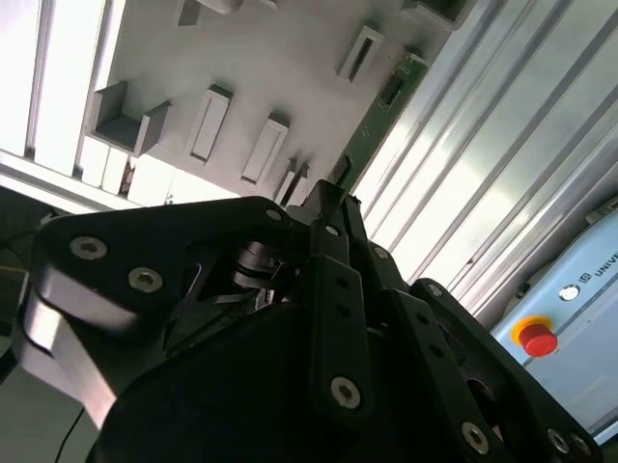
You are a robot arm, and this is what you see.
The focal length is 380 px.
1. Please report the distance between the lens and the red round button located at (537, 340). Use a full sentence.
Relative to the camera, the red round button located at (537, 340) sits at a depth of 333 millimetres.
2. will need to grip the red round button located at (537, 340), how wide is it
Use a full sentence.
The red round button located at (537, 340) measures 27 millimetres across.
